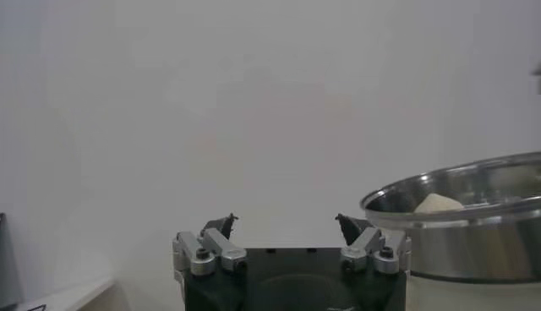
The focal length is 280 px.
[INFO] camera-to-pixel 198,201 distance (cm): 70.7
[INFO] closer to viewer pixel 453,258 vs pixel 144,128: pixel 453,258
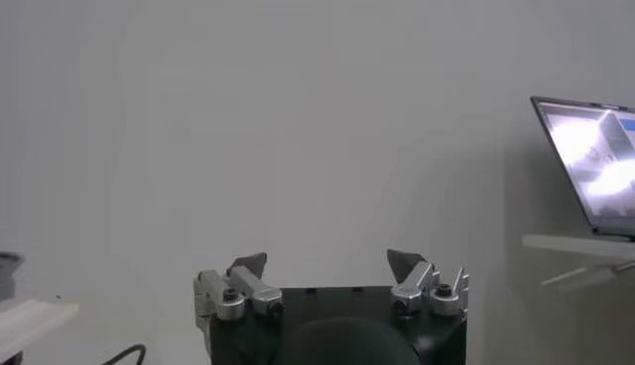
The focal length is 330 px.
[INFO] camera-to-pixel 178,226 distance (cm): 50.1
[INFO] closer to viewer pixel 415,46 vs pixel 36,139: pixel 36,139
